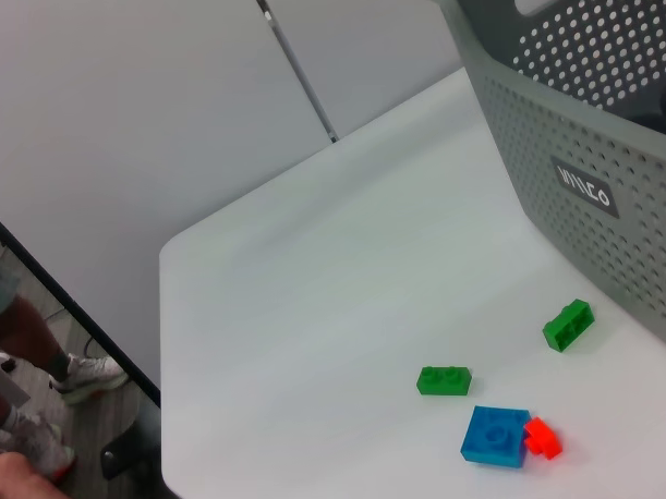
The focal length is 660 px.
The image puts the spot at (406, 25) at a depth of seventy-seven centimetres.
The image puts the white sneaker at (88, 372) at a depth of two hundred one centimetres.
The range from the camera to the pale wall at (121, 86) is seventy-two centimetres.
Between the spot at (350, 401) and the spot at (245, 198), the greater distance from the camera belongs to the spot at (245, 198).
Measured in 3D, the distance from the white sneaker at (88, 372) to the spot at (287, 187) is one hundred forty-eight centimetres.
